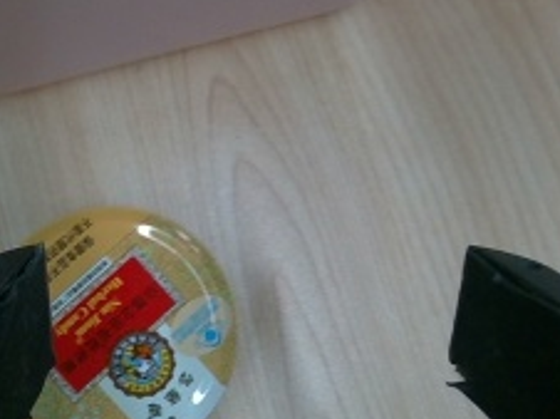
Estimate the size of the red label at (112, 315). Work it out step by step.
True span: about 3.5 cm
Opposite edges: (58, 365), (153, 279)
Span in the image = sqrt((153 - 58)^2 + (365 - 279)^2) = 128 px
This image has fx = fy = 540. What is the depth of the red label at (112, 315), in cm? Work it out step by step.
Depth = focal length * true span / span in the image = 540 * 3.5 / 128 = 14.8 cm
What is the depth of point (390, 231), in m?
0.185
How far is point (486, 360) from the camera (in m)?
0.086
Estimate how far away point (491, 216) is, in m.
0.189
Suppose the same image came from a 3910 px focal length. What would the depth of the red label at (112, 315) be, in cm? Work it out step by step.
Depth = focal length * true span / span in the image = 3910 * 3.5 / 128 = 106.9 cm
